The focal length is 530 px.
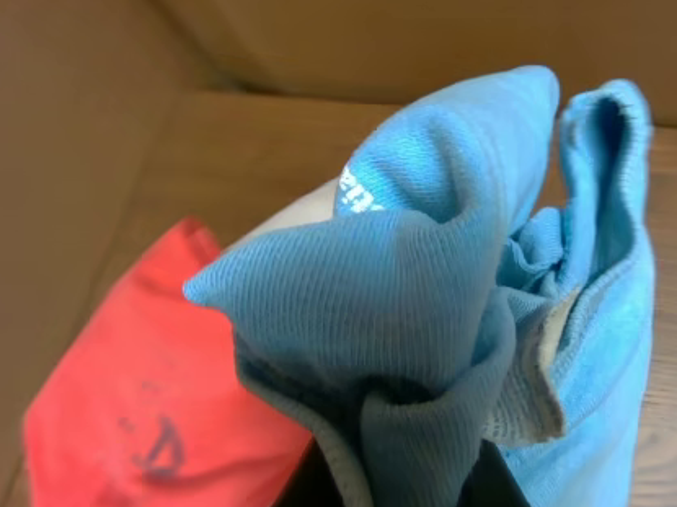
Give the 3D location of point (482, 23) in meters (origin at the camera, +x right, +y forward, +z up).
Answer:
(0.109, 0.387, 0.175)

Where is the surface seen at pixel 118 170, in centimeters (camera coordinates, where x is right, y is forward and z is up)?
(-20.7, 53.0, 7.9)

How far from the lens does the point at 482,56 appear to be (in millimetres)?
422

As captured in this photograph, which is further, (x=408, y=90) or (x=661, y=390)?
(x=408, y=90)

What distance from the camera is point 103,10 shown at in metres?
0.47

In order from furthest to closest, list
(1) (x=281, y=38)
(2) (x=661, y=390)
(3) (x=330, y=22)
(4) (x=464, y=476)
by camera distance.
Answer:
(1) (x=281, y=38)
(3) (x=330, y=22)
(2) (x=661, y=390)
(4) (x=464, y=476)

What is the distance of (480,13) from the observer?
1.245 feet

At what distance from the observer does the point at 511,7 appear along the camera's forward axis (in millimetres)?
362

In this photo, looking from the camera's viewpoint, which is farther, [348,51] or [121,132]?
[121,132]

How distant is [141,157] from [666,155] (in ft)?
1.62

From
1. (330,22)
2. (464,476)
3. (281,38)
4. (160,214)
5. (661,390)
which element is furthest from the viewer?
(160,214)

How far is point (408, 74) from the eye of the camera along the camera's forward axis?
1.561ft

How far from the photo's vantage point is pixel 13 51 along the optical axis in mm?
417

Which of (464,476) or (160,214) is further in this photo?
(160,214)

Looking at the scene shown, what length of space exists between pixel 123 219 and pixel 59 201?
0.244 ft

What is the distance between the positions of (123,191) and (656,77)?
486 millimetres

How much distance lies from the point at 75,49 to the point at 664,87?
47.9 cm

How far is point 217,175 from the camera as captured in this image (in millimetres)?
545

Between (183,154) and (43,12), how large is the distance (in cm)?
17.4

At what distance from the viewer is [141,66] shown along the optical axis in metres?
0.53

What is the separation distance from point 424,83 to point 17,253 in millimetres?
370

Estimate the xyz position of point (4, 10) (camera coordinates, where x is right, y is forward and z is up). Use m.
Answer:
(-0.236, 0.404, 0.174)

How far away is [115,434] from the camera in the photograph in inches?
13.78
